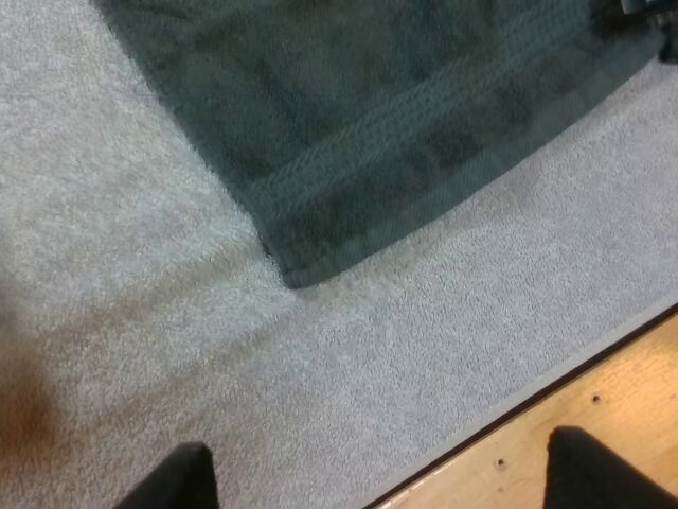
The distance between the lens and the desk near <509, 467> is 364 mm.
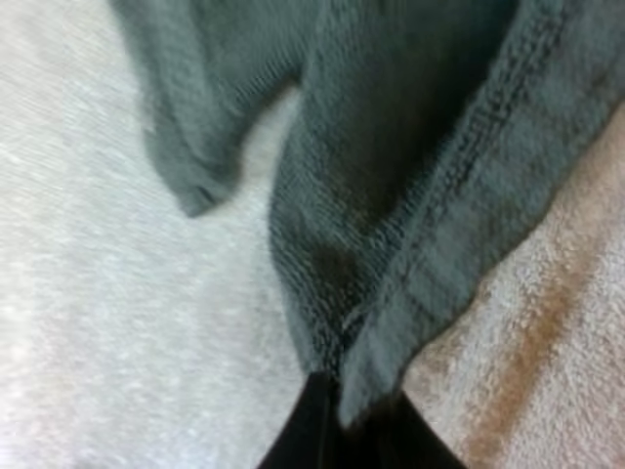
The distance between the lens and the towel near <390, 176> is 160 mm.
